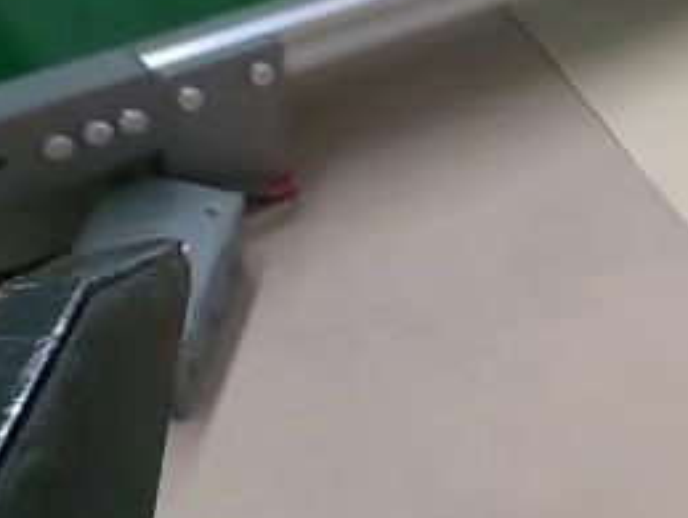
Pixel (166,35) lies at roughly two hundred ninety-one millimetres from the camera.
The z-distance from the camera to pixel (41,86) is two hundred sixty-nine millimetres.
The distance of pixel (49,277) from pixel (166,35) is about two hundred twenty millimetres.
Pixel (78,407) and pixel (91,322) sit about seven millimetres from each other.
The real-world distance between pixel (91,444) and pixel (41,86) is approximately two hundred nine millimetres.
